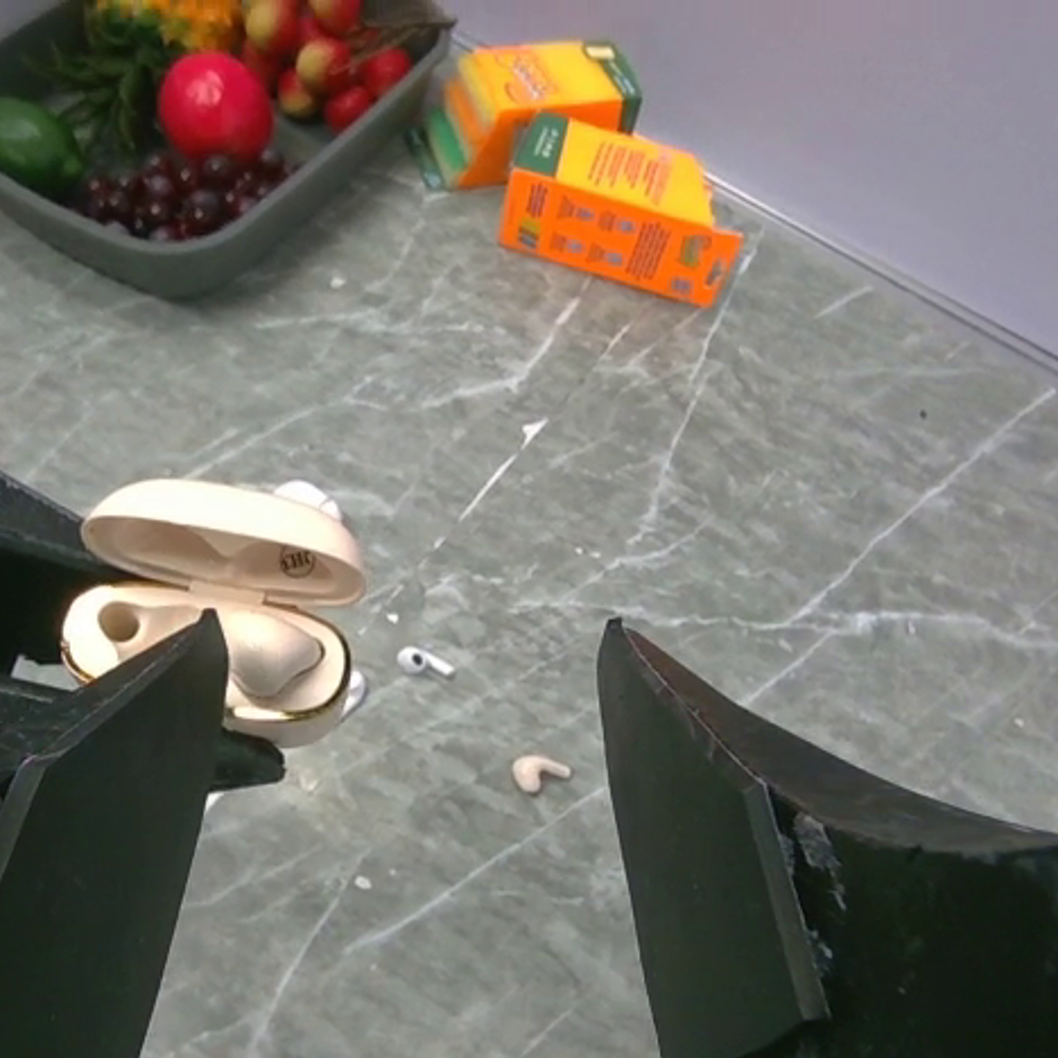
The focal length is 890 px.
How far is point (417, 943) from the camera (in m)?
0.42
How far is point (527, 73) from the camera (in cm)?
64.9
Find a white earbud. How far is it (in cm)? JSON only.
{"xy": [414, 661], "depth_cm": 48.7}
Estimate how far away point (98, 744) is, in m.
0.10
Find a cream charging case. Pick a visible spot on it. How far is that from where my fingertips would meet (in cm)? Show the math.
Where the fingertips would meet: pixel (407, 648), depth ≈ 14.9 cm
Cream charging case: pixel (249, 554), depth ≈ 17.1 cm
Forward = object depth - fingertip depth = 17.1 - 14.9 = 2.2 cm
Right of the fingertips ≈ -3.1 cm
Down from the fingertips ≈ -1.5 cm
Straight-line distance = √(forward² + right² + down²) = √(2.2² + (-3.1)² + (-1.5)²) = 4.1 cm
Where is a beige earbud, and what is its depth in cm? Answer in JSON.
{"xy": [270, 649], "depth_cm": 16.3}
